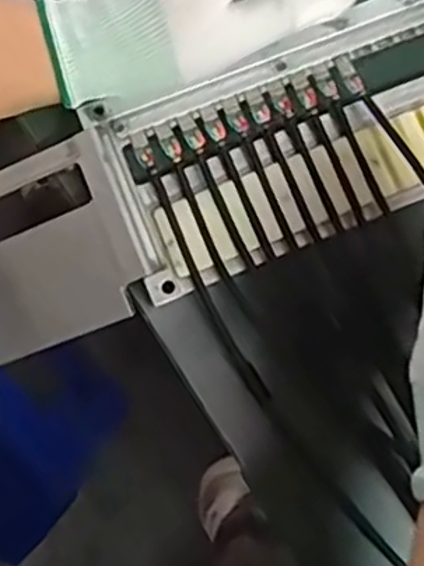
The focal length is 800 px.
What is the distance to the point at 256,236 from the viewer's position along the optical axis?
0.39 meters

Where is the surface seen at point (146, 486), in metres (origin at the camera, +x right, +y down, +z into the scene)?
(-0.077, 0.223, 0.936)

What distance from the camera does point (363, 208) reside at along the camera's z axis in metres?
0.40

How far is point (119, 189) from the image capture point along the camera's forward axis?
37.2cm

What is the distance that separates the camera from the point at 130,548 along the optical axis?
2.976 feet

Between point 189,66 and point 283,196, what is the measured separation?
0.08m

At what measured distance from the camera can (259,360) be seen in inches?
15.22

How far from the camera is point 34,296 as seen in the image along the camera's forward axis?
1.256 feet

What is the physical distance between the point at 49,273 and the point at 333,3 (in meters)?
0.18

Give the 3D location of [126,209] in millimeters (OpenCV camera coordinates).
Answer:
(-40, -34, 372)

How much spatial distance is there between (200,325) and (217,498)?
41.0 centimetres

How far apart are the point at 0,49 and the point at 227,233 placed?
0.445 feet

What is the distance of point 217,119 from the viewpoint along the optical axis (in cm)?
38.4

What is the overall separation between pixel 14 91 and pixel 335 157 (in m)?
0.16

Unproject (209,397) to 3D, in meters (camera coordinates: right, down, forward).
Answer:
(-0.003, 0.052, 0.390)

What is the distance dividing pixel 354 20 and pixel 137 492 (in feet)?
2.21

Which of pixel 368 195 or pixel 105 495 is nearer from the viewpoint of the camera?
pixel 368 195

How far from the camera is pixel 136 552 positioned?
2.963ft

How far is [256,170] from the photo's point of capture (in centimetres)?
38.7
